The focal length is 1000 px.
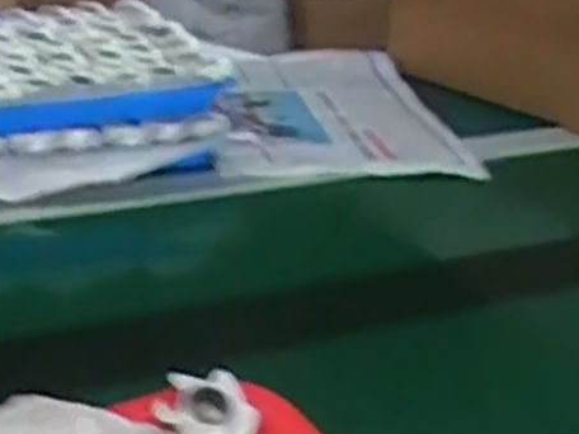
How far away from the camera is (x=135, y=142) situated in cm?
92.8

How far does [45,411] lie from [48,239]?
49.7 centimetres

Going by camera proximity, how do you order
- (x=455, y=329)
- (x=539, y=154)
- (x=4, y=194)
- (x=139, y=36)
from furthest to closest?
(x=539, y=154), (x=139, y=36), (x=455, y=329), (x=4, y=194)

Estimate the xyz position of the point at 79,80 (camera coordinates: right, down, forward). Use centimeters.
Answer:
(-19.0, -12.4, 90.3)

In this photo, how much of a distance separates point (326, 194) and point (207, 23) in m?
1.493

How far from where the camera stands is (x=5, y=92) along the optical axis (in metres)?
0.872

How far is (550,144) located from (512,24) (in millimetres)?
188

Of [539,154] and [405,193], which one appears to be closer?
[405,193]

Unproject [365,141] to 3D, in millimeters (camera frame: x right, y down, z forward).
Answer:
(81, -81, 1078)

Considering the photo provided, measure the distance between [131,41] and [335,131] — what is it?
0.786 feet

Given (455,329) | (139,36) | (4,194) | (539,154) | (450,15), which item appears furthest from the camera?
(450,15)

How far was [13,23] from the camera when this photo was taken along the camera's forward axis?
3.563ft

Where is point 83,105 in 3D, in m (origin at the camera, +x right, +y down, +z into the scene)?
(-0.186, -0.100, 0.899)

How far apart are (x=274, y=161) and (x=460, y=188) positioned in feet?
0.640

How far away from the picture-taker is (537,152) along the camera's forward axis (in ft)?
3.895

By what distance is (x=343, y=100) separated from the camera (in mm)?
1175

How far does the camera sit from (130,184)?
917mm

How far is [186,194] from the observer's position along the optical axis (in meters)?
0.955

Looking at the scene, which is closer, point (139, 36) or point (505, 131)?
point (139, 36)

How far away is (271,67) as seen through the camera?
129.3 cm

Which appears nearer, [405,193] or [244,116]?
[405,193]

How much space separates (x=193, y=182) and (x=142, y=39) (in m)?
0.182

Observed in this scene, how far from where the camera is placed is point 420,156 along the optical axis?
1.053 meters
